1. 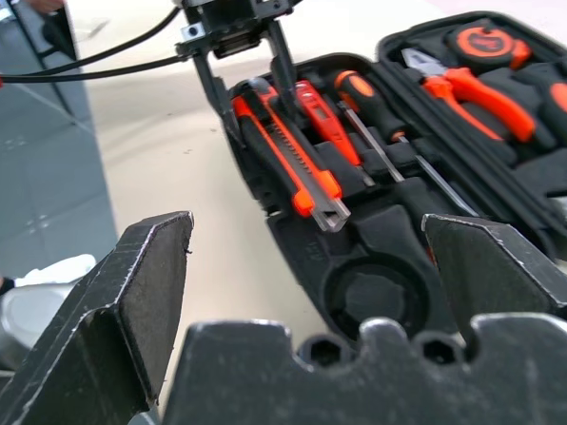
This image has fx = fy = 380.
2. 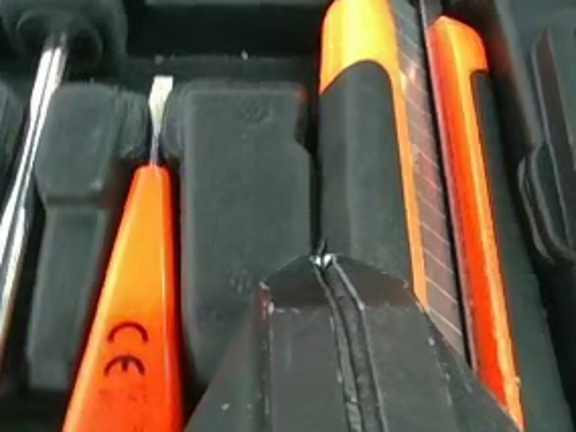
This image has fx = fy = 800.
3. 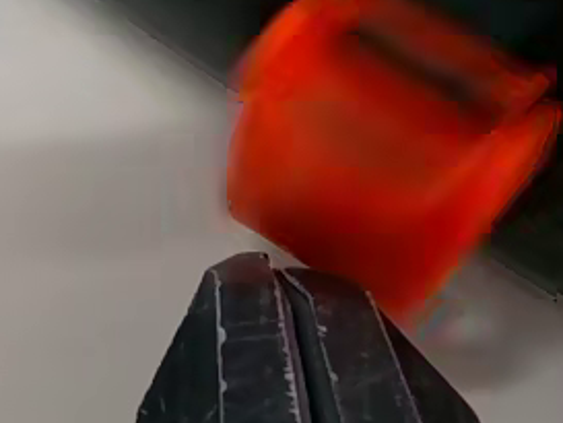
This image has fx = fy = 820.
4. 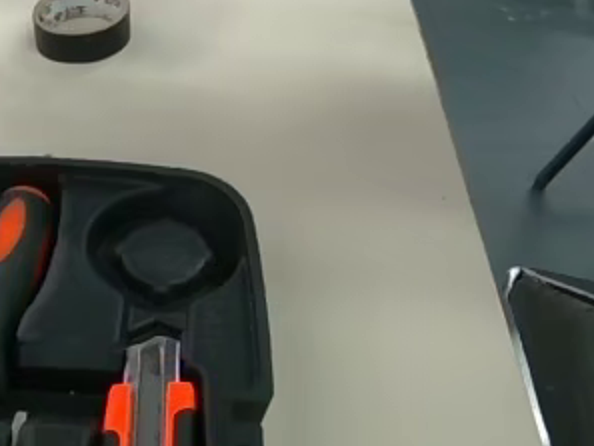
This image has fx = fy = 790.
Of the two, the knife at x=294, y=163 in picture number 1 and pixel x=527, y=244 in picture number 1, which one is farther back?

the knife at x=294, y=163 in picture number 1

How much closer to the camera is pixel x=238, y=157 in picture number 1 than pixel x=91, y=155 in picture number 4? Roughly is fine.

7 cm

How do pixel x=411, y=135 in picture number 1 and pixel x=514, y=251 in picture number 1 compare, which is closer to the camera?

pixel x=514, y=251 in picture number 1

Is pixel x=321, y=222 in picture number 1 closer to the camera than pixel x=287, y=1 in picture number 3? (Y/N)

N

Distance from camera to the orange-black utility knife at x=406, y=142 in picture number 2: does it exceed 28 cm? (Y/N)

N

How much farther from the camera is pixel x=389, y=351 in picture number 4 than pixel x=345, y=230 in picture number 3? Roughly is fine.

20 cm

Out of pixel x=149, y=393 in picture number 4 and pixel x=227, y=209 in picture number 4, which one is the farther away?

pixel x=227, y=209 in picture number 4

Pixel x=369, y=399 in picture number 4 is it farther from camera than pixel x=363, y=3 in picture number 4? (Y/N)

N

